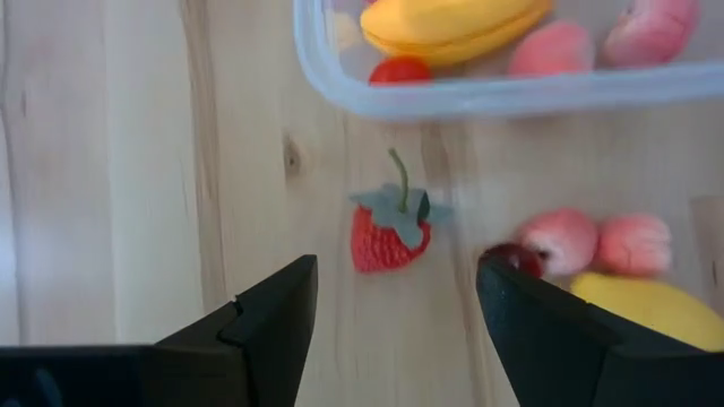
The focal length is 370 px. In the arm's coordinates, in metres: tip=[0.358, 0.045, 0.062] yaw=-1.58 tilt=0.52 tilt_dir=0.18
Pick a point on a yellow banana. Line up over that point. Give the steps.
Yellow banana: at (453, 26)
Spot straight below the gripper: (400, 271)
Offset right in the picture ≈ 0.021 m
Offset up in the picture ≈ 0.091 m
Picture right, in the arm's axes = (cos(yaw), sin(yaw)) = (cos(-1.58), sin(-1.58)) = (-0.009, -1.000)
Picture up, in the arm's axes = (-sin(yaw), cos(yaw)) = (1.000, -0.009)
Move = offset right × picture right + offset up × picture up = 0.021 × (-0.009, -1.000) + 0.091 × (1.000, -0.009) = (0.091, -0.022) m
Target = tip + move = (0.358, 0.045) + (0.091, -0.022) = (0.449, 0.023) m
Length of the move = √(0.091² + (-0.022)²) = 0.094 m
Lined up before the move (within 0.02 m)? 0.094 ≥ 0.02, so no
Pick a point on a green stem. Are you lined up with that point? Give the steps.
Green stem: at (404, 181)
Spot straight below the gripper: (400, 271)
Offset right in the picture ≈ 0.002 m
Offset up in the picture ≈ 0.038 m
Picture right, in the arm's axes = (cos(yaw), sin(yaw)) = (cos(-1.58), sin(-1.58)) = (-0.009, -1.000)
Picture up, in the arm's axes = (-sin(yaw), cos(yaw)) = (1.000, -0.009)
Move = offset right × picture right + offset up × picture up = 0.002 × (-0.009, -1.000) + 0.038 × (1.000, -0.009) = (0.038, -0.002) m
Target = tip + move = (0.358, 0.045) + (0.038, -0.002) = (0.396, 0.043) m
Length of the move = √(0.038² + (-0.002)²) = 0.038 m
Lined up (within 0.02 m)? 0.038 ≥ 0.02, so no
